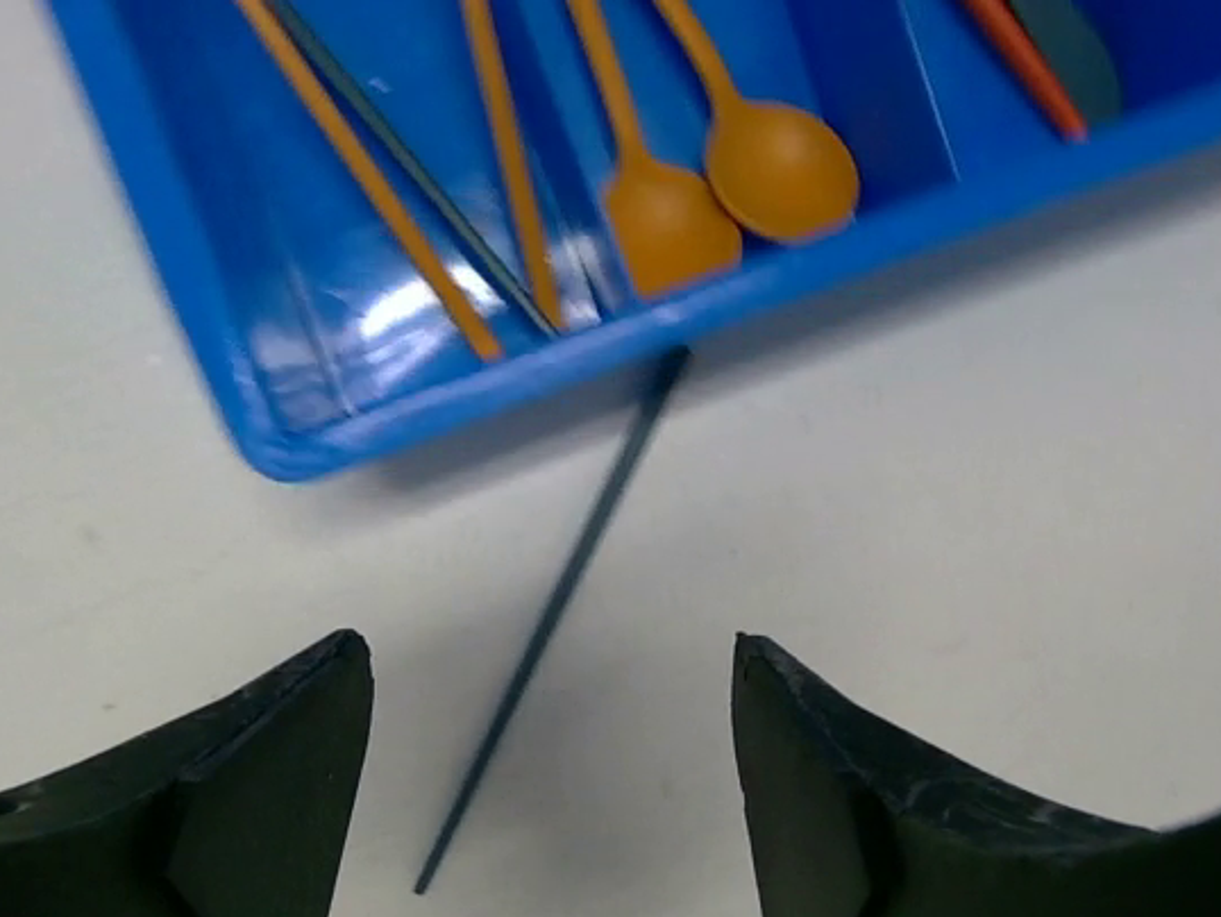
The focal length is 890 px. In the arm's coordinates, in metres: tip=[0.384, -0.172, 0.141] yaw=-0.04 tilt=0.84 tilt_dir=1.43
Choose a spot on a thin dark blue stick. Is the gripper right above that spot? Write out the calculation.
Thin dark blue stick: at (638, 430)
Going straight down, the gripper lands at: (522, 585)
Offset right in the image ≈ 0.034 m
Offset up in the image ≈ 0.047 m
Image right, in the arm's axes = (cos(yaw), sin(yaw)) = (cos(-0.04), sin(-0.04)) = (0.999, -0.040)
Image up, in the arm's axes = (-sin(yaw), cos(yaw)) = (0.040, 0.999)
Move = offset right × image right + offset up × image up = 0.034 × (0.999, -0.040) + 0.047 × (0.040, 0.999) = (0.036, 0.046) m
Goal = tip + move = (0.384, -0.172) + (0.036, 0.046) = (0.420, -0.126) m
Length of the move = √(0.036² + 0.046²) = 0.058 m
Lined up (within 0.02 m)? 0.058 ≥ 0.02, so no
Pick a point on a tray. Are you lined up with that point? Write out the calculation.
Tray: at (332, 357)
Going straight down, the gripper lands at: (522, 585)
Offset right in the image ≈ -0.056 m
Offset up in the image ≈ 0.067 m
Image right, in the arm's axes = (cos(yaw), sin(yaw)) = (cos(-0.04), sin(-0.04)) = (0.999, -0.040)
Image up, in the arm's axes = (-sin(yaw), cos(yaw)) = (0.040, 0.999)
Move = offset right × image right + offset up × image up = -0.056 × (0.999, -0.040) + 0.067 × (0.040, 0.999) = (-0.053, 0.069) m
Goal = tip + move = (0.384, -0.172) + (-0.053, 0.069) = (0.331, -0.103) m
Length of the move = √((-0.053)² + 0.069²) = 0.087 m
Lined up (within 0.02 m)? 0.087 ≥ 0.02, so no
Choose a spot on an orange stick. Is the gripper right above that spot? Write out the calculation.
Orange stick: at (282, 46)
Going straight down, the gripper lands at: (522, 585)
Offset right in the image ≈ -0.064 m
Offset up in the image ≈ 0.145 m
Image right, in the arm's axes = (cos(yaw), sin(yaw)) = (cos(-0.04), sin(-0.04)) = (0.999, -0.040)
Image up, in the arm's axes = (-sin(yaw), cos(yaw)) = (0.040, 0.999)
Move = offset right × image right + offset up × image up = -0.064 × (0.999, -0.040) + 0.145 × (0.040, 0.999) = (-0.058, 0.147) m
Goal = tip + move = (0.384, -0.172) + (-0.058, 0.147) = (0.326, -0.025) m
Length of the move = √((-0.058)² + 0.147²) = 0.158 m
Lined up (within 0.02 m)? 0.158 ≥ 0.02, so no
